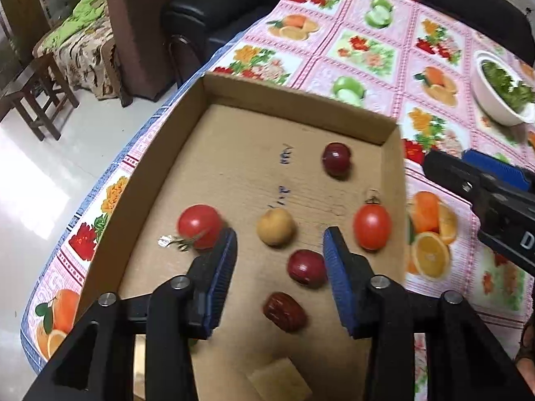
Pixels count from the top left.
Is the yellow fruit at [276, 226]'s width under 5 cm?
Yes

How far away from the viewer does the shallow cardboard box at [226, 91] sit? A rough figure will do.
Depth: 0.25 m.

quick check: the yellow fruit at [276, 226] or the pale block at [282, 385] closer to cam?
I'd say the pale block.

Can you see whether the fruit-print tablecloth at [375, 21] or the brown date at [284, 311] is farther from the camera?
The fruit-print tablecloth, by depth.

